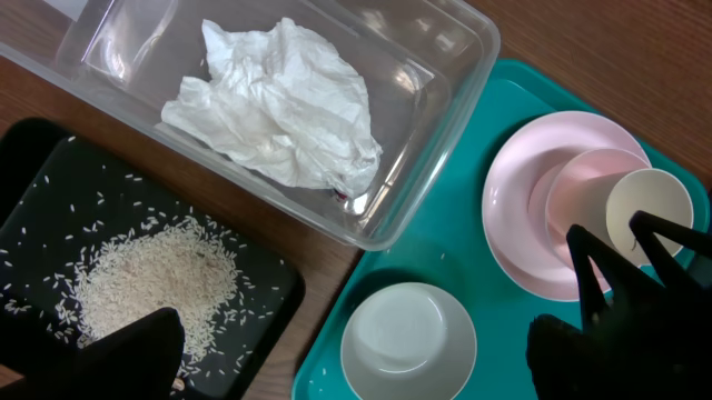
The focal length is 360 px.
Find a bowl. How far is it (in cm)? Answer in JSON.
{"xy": [408, 340], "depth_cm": 35.9}
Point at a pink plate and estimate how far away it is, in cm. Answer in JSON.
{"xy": [564, 133], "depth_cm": 36.0}
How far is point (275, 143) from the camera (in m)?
0.290
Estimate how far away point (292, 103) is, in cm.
28.9
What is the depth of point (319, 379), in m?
0.354
